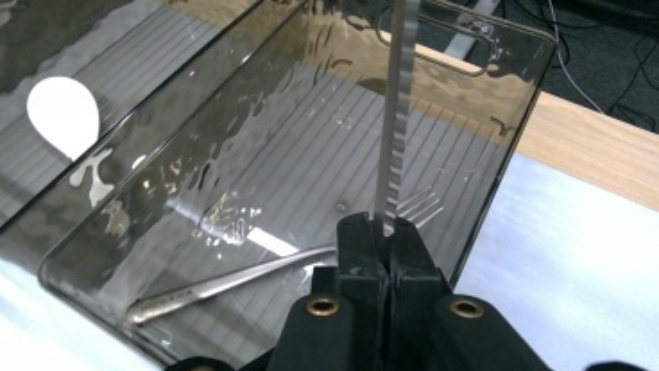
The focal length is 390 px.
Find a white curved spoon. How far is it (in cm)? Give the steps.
Pixel: (63, 108)
Edges: (42, 136), (88, 90)
Span in the image = sqrt((88 - 42)^2 + (136 - 90)^2) = 65 px
True span ≈ 4.5 cm
Distance from the camera = focal length * true span / span in the image = 390 * 4.5 / 65 = 27.0 cm
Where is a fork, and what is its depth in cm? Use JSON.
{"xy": [421, 207], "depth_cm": 26.3}
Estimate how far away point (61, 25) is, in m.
0.30
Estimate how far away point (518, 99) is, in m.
0.27
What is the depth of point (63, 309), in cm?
22.7
